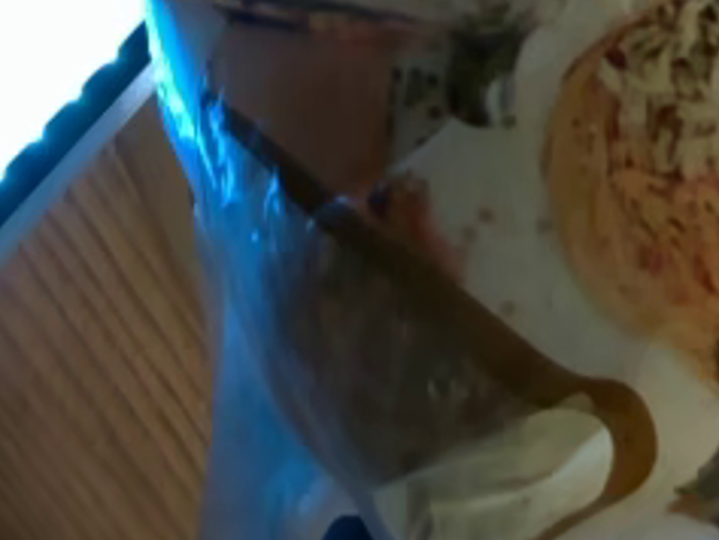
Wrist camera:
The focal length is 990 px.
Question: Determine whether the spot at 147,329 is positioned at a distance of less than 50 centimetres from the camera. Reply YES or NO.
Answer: YES

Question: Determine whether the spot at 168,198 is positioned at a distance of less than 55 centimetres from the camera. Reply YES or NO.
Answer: YES

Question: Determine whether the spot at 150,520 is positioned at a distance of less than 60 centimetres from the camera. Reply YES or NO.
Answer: YES

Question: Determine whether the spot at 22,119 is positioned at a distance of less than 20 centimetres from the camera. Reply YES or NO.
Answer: YES

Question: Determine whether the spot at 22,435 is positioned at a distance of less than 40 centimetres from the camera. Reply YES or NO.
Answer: YES

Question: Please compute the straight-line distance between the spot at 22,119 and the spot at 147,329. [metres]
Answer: 0.152 metres

